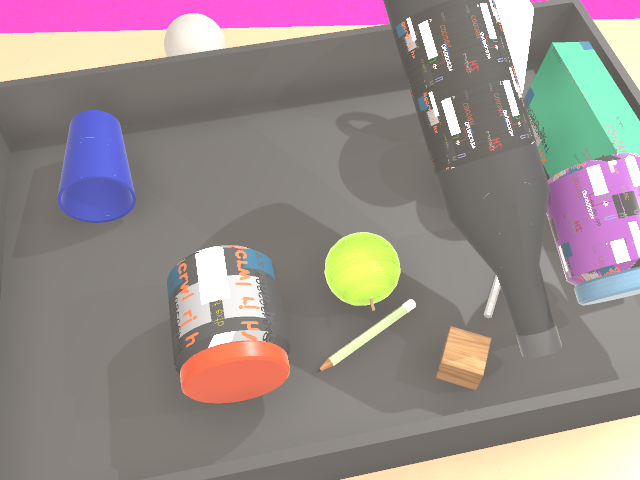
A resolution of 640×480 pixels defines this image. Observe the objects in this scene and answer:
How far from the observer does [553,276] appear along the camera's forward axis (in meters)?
0.582

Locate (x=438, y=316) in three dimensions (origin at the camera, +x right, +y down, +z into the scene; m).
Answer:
(0.100, 0.065, 0.563)

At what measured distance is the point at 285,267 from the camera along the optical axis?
0.592 meters

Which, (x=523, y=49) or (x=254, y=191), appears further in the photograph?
(x=254, y=191)

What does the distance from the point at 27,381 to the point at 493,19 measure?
1.483 feet

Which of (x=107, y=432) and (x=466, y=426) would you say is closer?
(x=466, y=426)

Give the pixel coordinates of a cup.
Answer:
(95, 160)

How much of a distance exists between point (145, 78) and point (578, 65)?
40.3 cm

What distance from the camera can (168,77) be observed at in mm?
650

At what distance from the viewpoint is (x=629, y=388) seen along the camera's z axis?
451mm

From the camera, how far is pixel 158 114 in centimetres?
68.7

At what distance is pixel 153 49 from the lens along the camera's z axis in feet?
2.485

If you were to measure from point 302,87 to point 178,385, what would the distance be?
0.335 m

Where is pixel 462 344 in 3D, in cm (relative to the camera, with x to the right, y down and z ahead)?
(11.0, 8.1, 51.3)

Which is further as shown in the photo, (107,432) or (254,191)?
(254,191)

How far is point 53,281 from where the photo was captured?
588 mm

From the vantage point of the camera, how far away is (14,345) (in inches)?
21.82

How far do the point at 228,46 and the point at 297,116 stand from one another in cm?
13.9

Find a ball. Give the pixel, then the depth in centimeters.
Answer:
(193, 35), 68.0 centimeters
